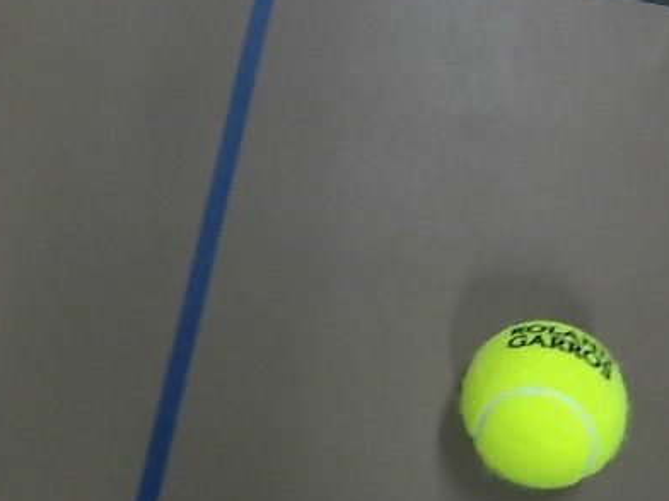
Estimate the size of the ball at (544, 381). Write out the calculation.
True size ≈ 6.8 cm
Edge pixels: (544, 321), (544, 488)
Apparent size = 488 - 321 = 167 px
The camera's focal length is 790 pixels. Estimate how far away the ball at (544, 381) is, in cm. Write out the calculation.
Depth = focal length * true size / apparent size = 790 * 6.8 / 167 = 32.2 cm
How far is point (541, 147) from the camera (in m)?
0.394
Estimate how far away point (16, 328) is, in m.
0.368
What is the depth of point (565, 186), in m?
0.390
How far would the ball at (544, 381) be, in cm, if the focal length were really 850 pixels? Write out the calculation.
Depth = focal length * true size / apparent size = 850 * 6.8 / 167 = 34.6 cm
